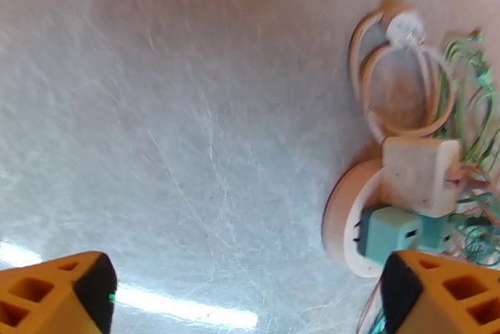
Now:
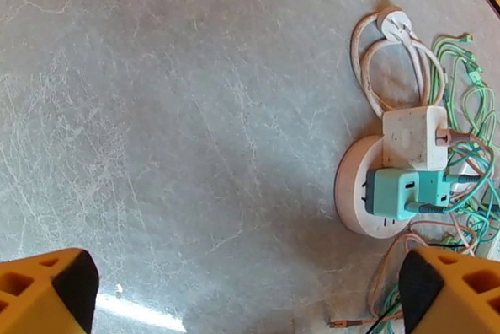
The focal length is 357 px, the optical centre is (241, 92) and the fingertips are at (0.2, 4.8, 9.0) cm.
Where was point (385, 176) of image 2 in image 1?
[382, 222]
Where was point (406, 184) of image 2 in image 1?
[406, 232]
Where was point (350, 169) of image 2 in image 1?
[342, 206]
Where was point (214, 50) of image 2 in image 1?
[175, 70]
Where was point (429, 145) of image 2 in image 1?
[437, 189]
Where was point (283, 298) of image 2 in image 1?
out of view
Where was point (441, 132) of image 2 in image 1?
[451, 175]
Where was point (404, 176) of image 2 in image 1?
[405, 226]
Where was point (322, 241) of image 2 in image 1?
[307, 280]
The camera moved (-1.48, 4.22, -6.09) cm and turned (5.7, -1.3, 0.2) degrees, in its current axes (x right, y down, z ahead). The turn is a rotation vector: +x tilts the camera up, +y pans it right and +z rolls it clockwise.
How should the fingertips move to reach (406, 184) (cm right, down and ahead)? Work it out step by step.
Match in image 1: (406, 232)
Lens distortion: too large to triangulate
Estimated depth: about 25.9 cm
Right of the camera: about 13.4 cm
Down from the camera: about 7.5 cm
From the fingertips = (right, down, depth) - fingertips = (13.4, 7.5, 25.9) - (0.2, 4.8, 9.0) = (13.2, 2.7, 16.9) cm
Between the fingers? no
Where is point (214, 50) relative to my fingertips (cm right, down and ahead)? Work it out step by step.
Match in image 1: (175, 70)
Lens distortion: small
With the camera's turn undone = (175, 70) rotated by (-5.7, 1.3, -0.2) degrees = (183, 106)
Parallax in y = 106 - 50 = 56 px
Pixels from centre = 106 - 92 = 14 px
Depth = (focal length * move down - pixels from centre * move ahead) / parallax = (357 * 4.22 - 14 * (-6.09)) / 56 = (1506.54 - (-85.26)) / 56 = 1591.8 / 56 = 28.4 cm
Right of the camera = (x - centre x) * depth / focal length = (214 - 241) * 28.4 / 357 = -2.1 cm
Down from the camera = (y - centre y) * depth / focal length = (50 - 92) * 28.4 / 357 = -3.3 cm
From the fingertips = (right, down, depth) - fingertips = (-2.1, -3.3, 28.4) - (0.2, 4.8, 9.0) = (-2.3, -8.1, 19.4) cm
Between the fingers? no
